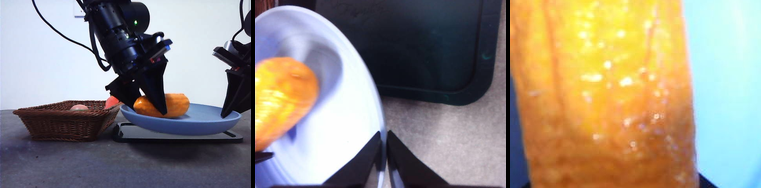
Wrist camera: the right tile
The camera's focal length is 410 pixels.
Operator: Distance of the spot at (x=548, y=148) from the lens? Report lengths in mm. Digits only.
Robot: 93
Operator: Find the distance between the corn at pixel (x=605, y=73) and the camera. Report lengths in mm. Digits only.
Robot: 89
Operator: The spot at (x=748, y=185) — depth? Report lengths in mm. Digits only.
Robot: 194
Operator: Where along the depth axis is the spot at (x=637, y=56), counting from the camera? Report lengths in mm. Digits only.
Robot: 92
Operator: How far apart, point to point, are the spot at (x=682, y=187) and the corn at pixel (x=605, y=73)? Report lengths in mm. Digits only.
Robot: 33
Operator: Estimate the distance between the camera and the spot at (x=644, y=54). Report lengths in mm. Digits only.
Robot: 93
